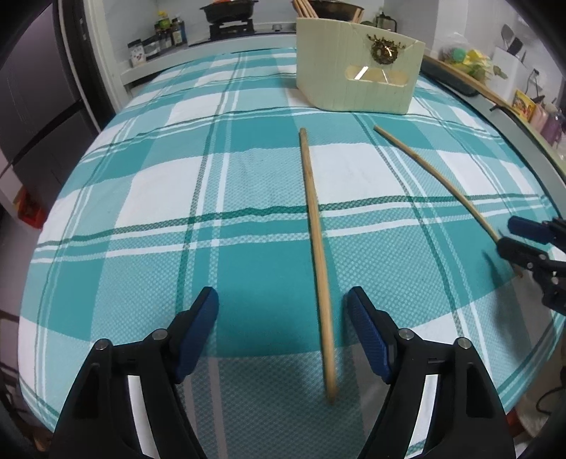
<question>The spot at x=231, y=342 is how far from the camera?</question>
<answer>Around 0.104 m</answer>
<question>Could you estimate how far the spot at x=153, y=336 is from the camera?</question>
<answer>Around 0.069 m</answer>
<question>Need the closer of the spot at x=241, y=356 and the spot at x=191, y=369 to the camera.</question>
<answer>The spot at x=191, y=369</answer>
